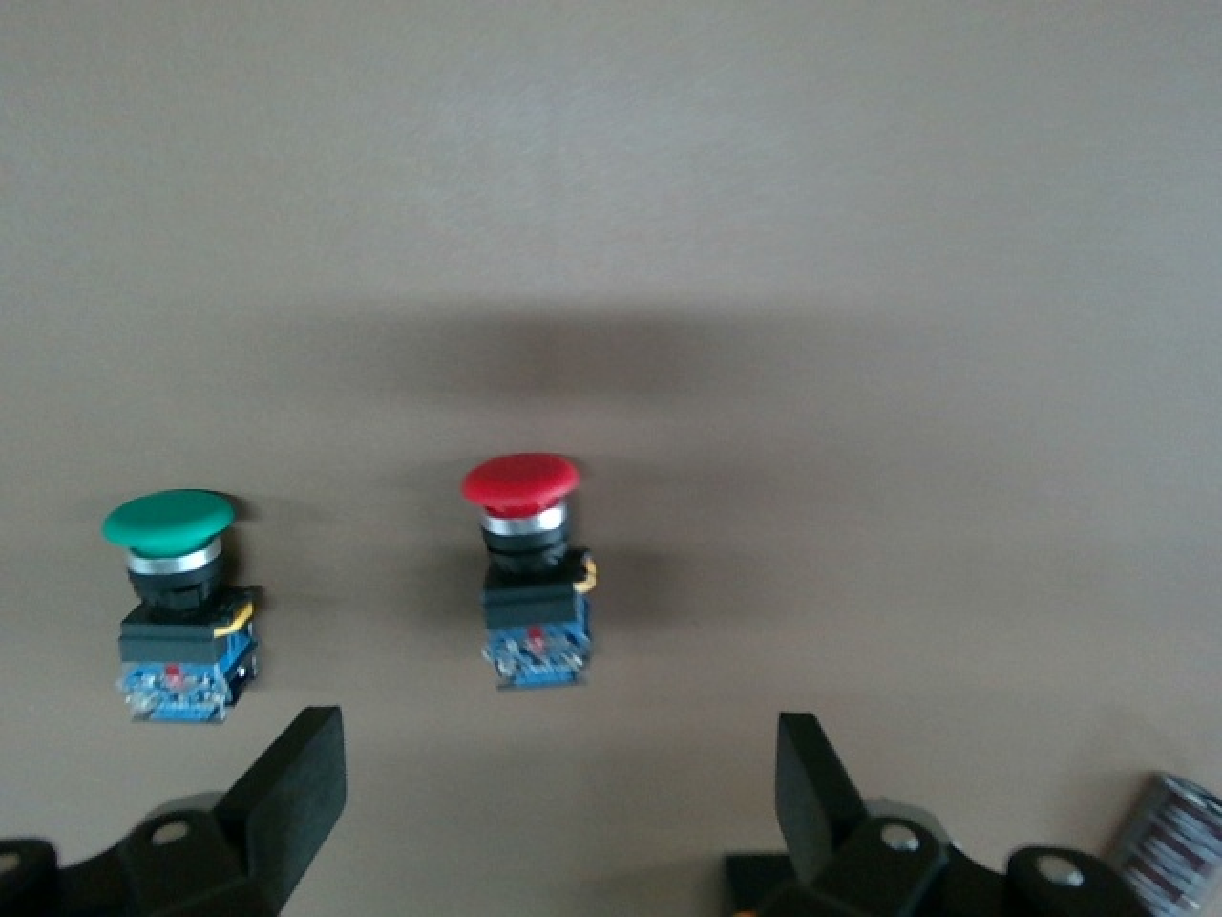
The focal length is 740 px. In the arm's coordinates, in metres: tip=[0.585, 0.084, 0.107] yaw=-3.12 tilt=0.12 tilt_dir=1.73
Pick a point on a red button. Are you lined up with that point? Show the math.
Red button: at (520, 486)
Where the gripper would land: (576, 570)
Error right in the picture ≈ -0.017 m
Error up in the picture ≈ 0.032 m
Picture right, in the arm's axes = (cos(yaw), sin(yaw)) = (cos(-3.12), sin(-3.12)) = (-1.000, -0.022)
Picture up, in the arm's axes = (-sin(yaw), cos(yaw)) = (0.022, -1.000)
Move = error right × picture right + error up × picture up = -0.017 × (-1.000, -0.022) + 0.032 × (0.022, -1.000) = (0.018, -0.032) m
Target = tip + move = (0.585, 0.084) + (0.018, -0.032) = (0.603, 0.052) m
Distance to move = √(0.018² + (-0.032)²) = 0.037 m
Lined up (within 0.02 m)? 0.037 ≥ 0.02, so no
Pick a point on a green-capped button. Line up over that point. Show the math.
Green-capped button: at (167, 524)
Where the gripper would land: (576, 570)
Error right in the picture ≈ -0.134 m
Error up in the picture ≈ 0.022 m
Picture right, in the arm's axes = (cos(yaw), sin(yaw)) = (cos(-3.12), sin(-3.12)) = (-1.000, -0.022)
Picture up, in the arm's axes = (-sin(yaw), cos(yaw)) = (0.022, -1.000)
Move = error right × picture right + error up × picture up = -0.134 × (-1.000, -0.022) + 0.022 × (0.022, -1.000) = (0.134, -0.019) m
Target = tip + move = (0.585, 0.084) + (0.134, -0.019) = (0.719, 0.065) m
Distance to move = √(0.134² + (-0.019)²) = 0.135 m
Lined up to begin with (within 0.02 m)? 0.135 ≥ 0.02, so no
